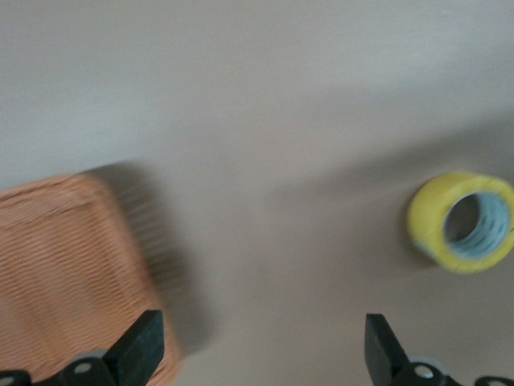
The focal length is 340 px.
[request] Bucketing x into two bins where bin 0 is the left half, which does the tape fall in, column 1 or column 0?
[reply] column 1
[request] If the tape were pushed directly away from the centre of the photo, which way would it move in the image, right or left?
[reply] right
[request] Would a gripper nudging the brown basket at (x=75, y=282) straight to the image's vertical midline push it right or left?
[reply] right
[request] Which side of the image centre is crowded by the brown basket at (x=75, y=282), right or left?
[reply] left
